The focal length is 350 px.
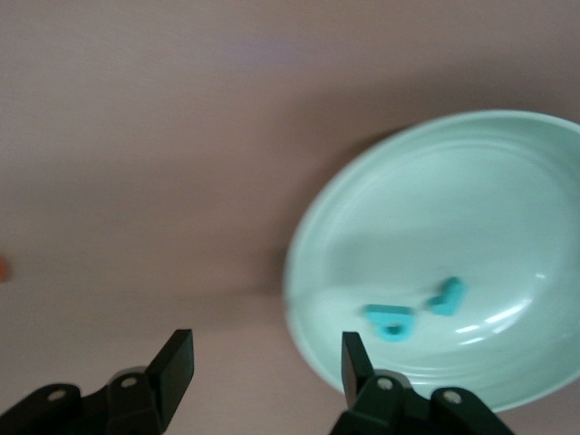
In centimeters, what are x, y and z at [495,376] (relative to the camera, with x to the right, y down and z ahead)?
(13.7, 10.6, 23.4)

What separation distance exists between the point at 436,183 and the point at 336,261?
2.85 inches

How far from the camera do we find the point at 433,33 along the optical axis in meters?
0.169

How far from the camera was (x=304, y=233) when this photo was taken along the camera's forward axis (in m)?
0.189

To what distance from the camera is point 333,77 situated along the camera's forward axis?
0.586 ft

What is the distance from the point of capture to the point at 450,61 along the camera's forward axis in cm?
17.3

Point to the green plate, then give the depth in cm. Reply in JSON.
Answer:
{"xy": [470, 198], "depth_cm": 19.6}

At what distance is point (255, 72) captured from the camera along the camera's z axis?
18.0 cm

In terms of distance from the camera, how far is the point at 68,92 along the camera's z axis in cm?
18.7

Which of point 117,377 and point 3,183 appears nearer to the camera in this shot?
point 117,377

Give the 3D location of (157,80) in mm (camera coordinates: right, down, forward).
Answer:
(-71, -73, 183)

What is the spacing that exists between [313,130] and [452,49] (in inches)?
3.11

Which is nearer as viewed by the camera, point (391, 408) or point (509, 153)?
point (391, 408)

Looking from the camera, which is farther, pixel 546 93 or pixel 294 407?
pixel 294 407

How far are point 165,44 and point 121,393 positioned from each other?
15.9 cm

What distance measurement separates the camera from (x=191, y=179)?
0.666 feet

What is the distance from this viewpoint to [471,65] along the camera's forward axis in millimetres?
174

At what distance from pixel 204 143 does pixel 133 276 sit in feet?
0.341
